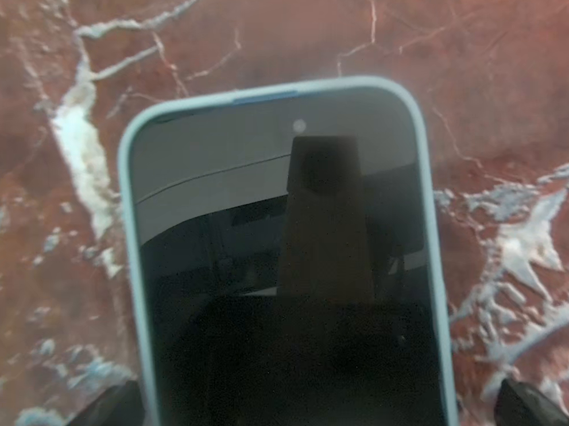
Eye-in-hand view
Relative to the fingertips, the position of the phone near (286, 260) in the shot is higher.
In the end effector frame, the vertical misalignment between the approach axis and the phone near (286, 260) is 2.8 cm up.
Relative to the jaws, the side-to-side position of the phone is 0.8 cm to the left.
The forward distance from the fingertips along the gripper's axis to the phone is 1.5 cm.
